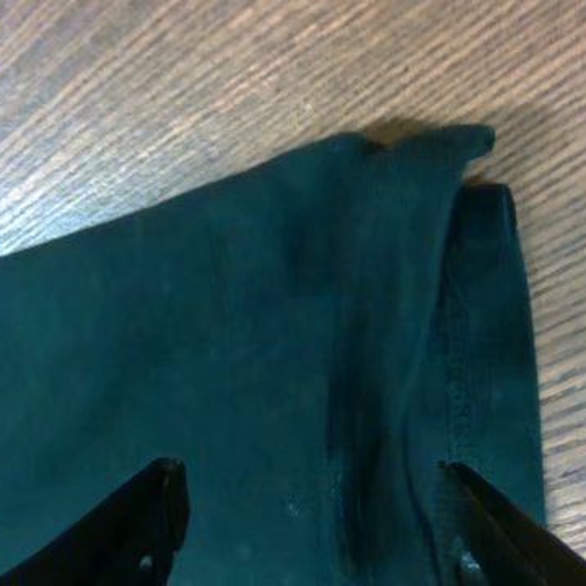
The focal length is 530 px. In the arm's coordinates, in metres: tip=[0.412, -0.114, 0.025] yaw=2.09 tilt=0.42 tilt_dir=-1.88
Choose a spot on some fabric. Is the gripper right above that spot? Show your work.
Fabric: pixel (269, 332)
Going straight down, the gripper lands at: (350, 418)
Gap right in the picture ≈ -0.021 m
Gap up in the picture ≈ 0.020 m
Picture right, in the arm's axes = (cos(yaw), sin(yaw)) = (cos(2.09), sin(2.09)) = (-0.496, 0.868)
Picture up, in the arm's axes = (-sin(yaw), cos(yaw)) = (-0.868, -0.496)
Move = gap right × picture right + gap up × picture up = -0.021 × (-0.496, 0.868) + 0.020 × (-0.868, -0.496) = (-0.007, -0.028) m
Goal = tip + move = (0.412, -0.114) + (-0.007, -0.028) = (0.405, -0.142) m
Distance to move = √((-0.007)² + (-0.028)²) = 0.029 m
Lined up (within 0.02 m)? 0.029 ≥ 0.02, so no
